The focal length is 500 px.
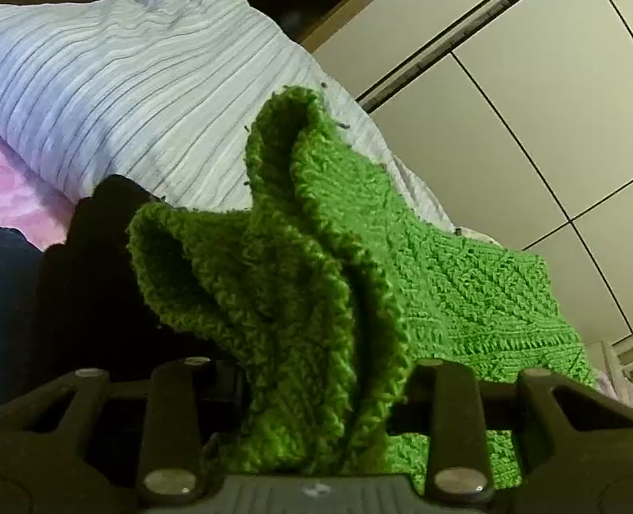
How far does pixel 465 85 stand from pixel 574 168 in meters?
0.527

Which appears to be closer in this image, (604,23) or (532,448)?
(532,448)

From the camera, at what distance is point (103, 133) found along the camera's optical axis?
1.325 ft

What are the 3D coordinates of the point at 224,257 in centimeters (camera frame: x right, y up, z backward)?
(-2.1, 0.0, -11.4)

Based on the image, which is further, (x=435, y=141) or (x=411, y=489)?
(x=435, y=141)

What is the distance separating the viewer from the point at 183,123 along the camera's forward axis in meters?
0.486

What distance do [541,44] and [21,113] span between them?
1.601 meters

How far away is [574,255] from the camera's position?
1.876 m

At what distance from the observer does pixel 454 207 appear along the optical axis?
189.1cm

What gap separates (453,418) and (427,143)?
177.7 cm

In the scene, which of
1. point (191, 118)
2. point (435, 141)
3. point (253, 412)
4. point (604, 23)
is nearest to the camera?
point (253, 412)

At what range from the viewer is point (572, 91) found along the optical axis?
1512 millimetres

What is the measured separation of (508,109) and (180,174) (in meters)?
1.478

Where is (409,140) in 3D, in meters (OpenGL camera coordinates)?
(0.342, 0.423, -1.768)

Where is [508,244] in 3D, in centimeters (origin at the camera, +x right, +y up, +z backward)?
(78.4, 4.4, -193.1)

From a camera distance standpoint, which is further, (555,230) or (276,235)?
(555,230)

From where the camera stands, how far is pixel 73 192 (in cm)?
41.3

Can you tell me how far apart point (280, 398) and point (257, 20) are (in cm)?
82.6

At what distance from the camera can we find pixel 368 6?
4.957 ft

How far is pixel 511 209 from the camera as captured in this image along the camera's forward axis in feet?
6.029

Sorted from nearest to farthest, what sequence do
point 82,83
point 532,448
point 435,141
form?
point 532,448 < point 82,83 < point 435,141

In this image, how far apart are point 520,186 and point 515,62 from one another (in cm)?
48.0

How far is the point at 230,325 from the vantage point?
4.46 inches
